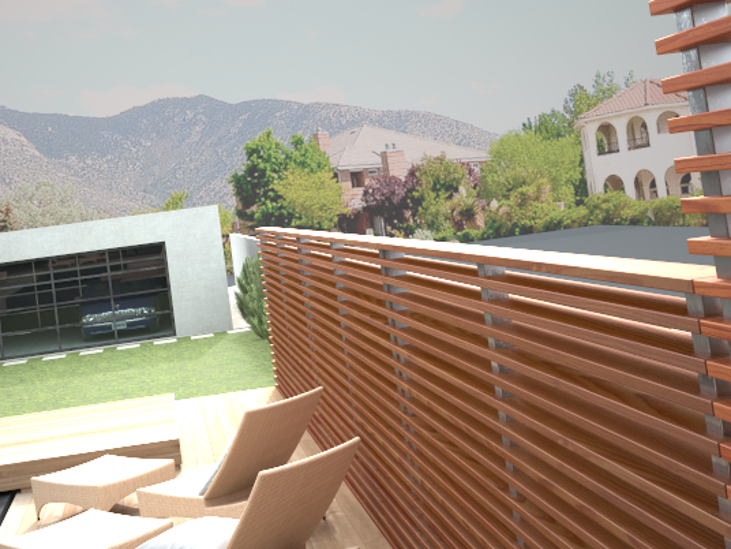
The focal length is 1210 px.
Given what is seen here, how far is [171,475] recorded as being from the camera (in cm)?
874

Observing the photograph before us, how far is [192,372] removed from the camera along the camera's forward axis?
2054cm

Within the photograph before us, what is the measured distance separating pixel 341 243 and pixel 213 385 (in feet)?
35.9

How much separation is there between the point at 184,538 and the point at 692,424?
12.4ft

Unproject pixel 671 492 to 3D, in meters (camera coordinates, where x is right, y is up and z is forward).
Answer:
(0.71, -0.50, 3.00)

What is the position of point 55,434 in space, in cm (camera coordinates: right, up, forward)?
(-272, -139, 1068)

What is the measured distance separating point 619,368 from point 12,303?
2471 cm

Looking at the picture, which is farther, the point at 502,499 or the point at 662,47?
the point at 502,499

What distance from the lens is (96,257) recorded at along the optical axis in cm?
2671

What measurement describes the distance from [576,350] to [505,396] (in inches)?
34.9

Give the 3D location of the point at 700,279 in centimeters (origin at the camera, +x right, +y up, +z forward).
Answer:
(70, 0, 264)

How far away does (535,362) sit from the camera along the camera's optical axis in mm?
4025

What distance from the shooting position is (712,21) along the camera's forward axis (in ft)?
7.72

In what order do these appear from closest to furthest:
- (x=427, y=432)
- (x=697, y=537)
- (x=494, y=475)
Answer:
(x=697, y=537) → (x=494, y=475) → (x=427, y=432)

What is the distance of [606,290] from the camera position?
11.4 feet

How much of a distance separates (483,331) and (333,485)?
78.2 inches

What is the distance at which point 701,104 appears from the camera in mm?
2541

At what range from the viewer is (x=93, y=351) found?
26.0 metres

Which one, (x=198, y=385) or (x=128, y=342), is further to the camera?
(x=128, y=342)

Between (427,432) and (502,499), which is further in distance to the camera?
(427,432)

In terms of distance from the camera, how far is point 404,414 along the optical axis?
6.23 m

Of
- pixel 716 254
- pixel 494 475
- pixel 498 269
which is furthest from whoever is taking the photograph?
pixel 494 475

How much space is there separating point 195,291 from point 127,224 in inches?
83.7
